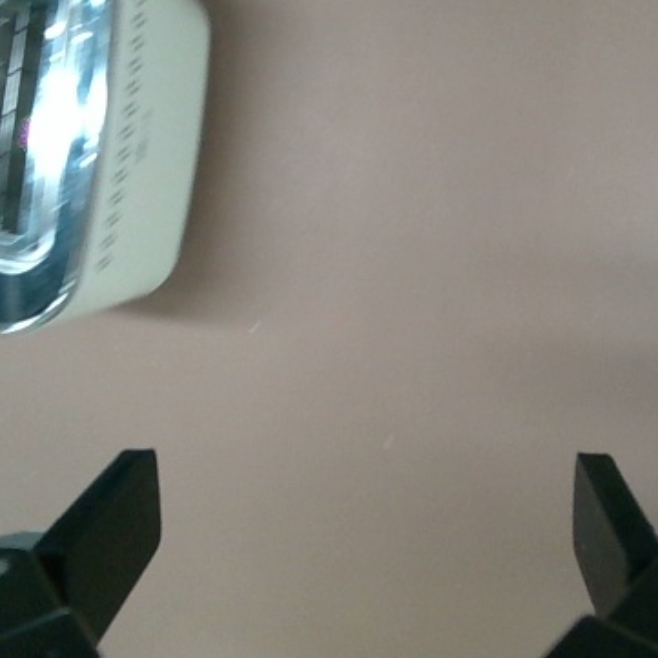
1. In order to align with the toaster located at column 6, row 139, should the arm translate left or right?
left
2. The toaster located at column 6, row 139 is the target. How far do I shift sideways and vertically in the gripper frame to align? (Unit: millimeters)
left 223 millimeters; up 92 millimeters
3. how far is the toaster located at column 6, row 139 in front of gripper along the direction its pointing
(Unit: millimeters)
248 millimeters
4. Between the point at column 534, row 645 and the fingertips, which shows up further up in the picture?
the fingertips
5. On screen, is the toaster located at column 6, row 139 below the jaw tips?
no
